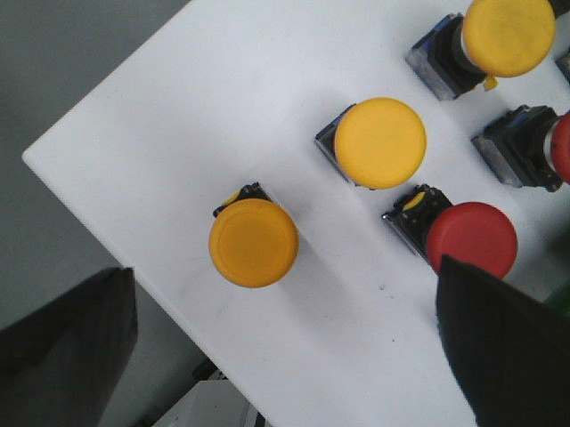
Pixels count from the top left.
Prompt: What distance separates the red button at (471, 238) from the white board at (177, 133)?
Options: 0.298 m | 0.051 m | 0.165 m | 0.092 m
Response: 0.165 m

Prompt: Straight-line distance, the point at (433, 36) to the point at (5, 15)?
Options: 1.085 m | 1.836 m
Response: 1.085 m

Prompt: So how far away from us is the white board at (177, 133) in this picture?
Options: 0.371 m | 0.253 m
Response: 0.253 m

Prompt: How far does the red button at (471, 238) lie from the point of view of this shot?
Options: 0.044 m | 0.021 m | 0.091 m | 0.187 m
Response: 0.187 m

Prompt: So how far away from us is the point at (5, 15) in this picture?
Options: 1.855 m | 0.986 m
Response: 0.986 m

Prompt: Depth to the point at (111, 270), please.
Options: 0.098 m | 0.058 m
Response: 0.098 m

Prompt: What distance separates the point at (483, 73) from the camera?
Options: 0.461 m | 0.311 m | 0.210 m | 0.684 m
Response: 0.210 m

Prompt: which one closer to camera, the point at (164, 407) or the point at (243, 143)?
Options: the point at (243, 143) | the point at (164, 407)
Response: the point at (243, 143)

